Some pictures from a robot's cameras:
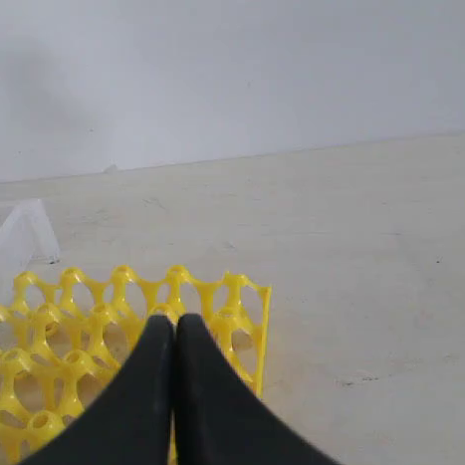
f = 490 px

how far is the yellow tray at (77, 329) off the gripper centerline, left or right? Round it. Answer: 0.08 meters to the left
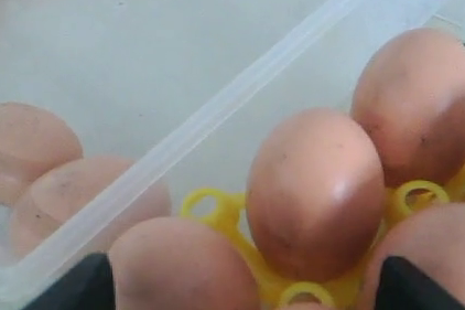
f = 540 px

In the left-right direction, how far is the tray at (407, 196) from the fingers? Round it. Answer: 0.05 meters to the right
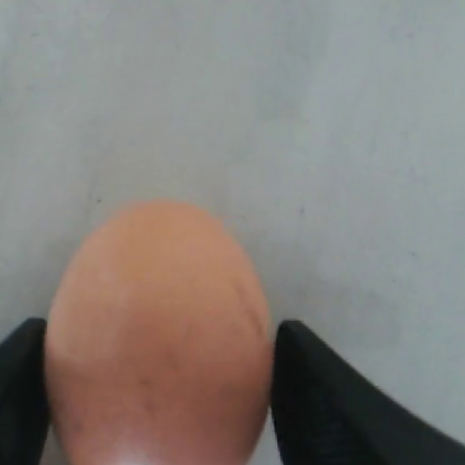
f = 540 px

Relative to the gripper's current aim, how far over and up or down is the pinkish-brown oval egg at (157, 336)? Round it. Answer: 0.00 meters to the left, 0.02 meters up
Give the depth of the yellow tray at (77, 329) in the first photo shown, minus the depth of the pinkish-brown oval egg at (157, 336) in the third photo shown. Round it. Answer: 0.31 meters
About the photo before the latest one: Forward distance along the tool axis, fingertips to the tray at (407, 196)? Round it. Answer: roughly 0.05 meters
